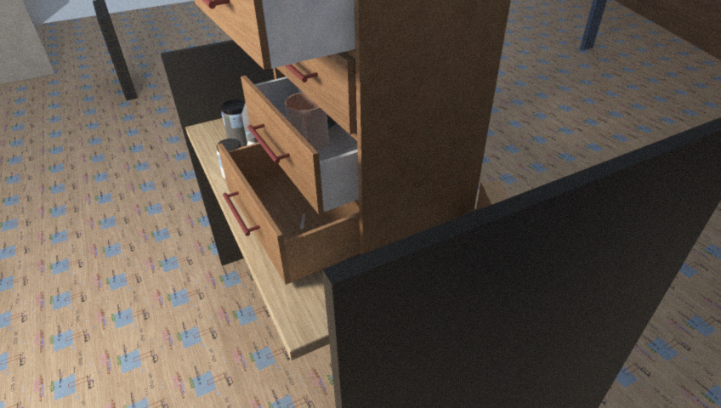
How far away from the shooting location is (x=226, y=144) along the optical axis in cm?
126.1

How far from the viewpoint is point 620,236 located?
0.622 m

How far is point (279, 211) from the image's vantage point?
1173 millimetres

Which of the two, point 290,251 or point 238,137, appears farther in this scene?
point 238,137

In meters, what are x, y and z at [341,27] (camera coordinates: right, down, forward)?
(-0.030, -0.272, 0.733)

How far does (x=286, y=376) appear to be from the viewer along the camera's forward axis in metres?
1.547

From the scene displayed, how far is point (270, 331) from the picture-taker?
1688 mm

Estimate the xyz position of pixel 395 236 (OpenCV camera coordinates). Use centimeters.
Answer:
(7.8, 7.3, 105.4)

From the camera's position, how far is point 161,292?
1.833 meters

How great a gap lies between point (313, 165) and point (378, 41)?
242 millimetres

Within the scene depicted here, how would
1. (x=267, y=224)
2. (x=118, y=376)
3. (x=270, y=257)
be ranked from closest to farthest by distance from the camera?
(x=267, y=224)
(x=270, y=257)
(x=118, y=376)

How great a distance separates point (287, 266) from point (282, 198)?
293mm

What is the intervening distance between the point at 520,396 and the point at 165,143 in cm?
243.1

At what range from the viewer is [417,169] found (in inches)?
38.15

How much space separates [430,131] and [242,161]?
0.524 m

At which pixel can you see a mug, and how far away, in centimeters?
[308,119], 104.2 centimeters

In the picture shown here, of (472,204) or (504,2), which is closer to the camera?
(504,2)

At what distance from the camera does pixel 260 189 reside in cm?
124.4
